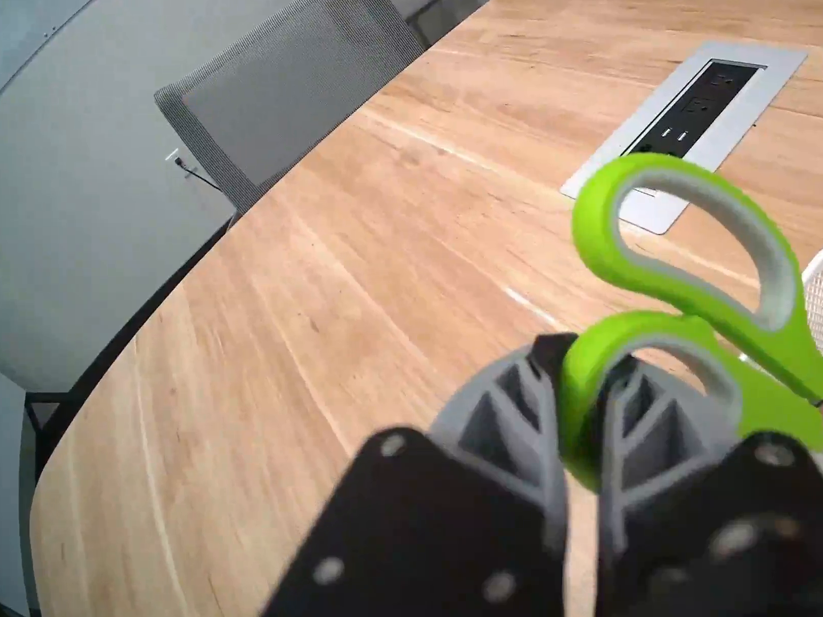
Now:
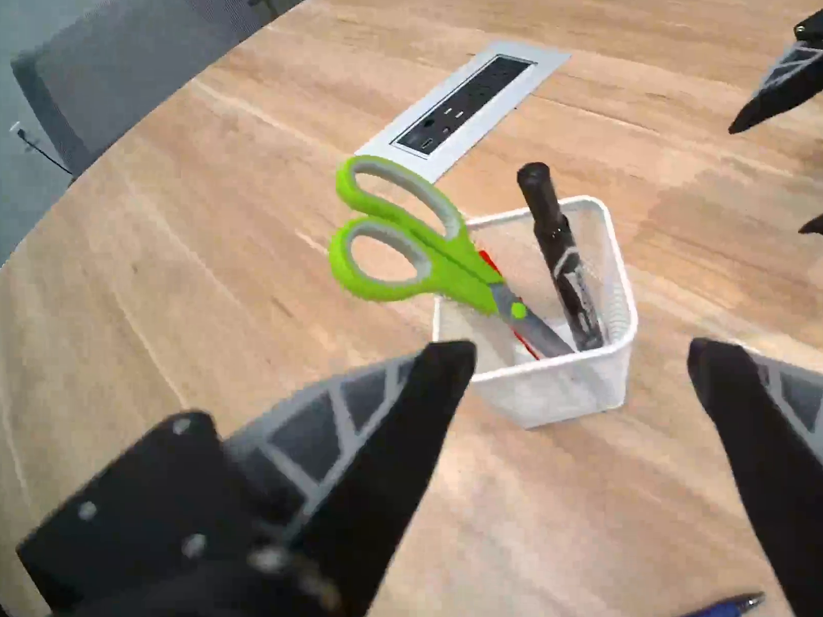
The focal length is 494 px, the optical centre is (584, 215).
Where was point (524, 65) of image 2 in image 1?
[750, 71]
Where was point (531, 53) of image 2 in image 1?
[753, 55]
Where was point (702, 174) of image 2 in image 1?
out of view
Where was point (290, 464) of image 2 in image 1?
on the gripper
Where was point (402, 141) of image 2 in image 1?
hidden
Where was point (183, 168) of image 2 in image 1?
[360, 207]
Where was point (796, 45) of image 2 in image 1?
out of view
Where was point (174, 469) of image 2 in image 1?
on the gripper
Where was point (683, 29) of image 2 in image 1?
out of view
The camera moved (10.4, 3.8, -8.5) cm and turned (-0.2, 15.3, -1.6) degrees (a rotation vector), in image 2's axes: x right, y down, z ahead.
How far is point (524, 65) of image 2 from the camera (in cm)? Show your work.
Match in image 1: (750, 71)
Lens distortion: small
With the camera's turn undone = (750, 71) rotated by (0.2, -15.3, 1.6) degrees = (616, 79)
Disparity in x = 616 - 524 = 92 px
Pixels from centre = 616 - 584 = 32 px
Depth = (focal length · move right - pixels from centre · move ahead) / disparity = (494 · 10.4 - 32 · (-8.5)) / 92 = (5137.6 - (-272)) / 92 = 5409.6 / 92 = 58.8 cm
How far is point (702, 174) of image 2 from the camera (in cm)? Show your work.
Match in image 1: out of view, so can't triangulate
Depth ≈ 43.0 cm
